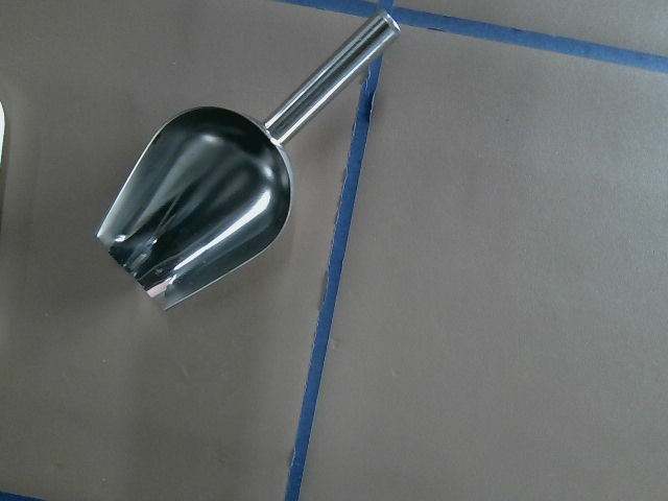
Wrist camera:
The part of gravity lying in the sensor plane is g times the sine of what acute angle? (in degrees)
7°.
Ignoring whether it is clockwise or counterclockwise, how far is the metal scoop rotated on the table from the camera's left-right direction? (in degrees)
43°.
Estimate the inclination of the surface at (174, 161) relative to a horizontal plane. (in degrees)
12°.
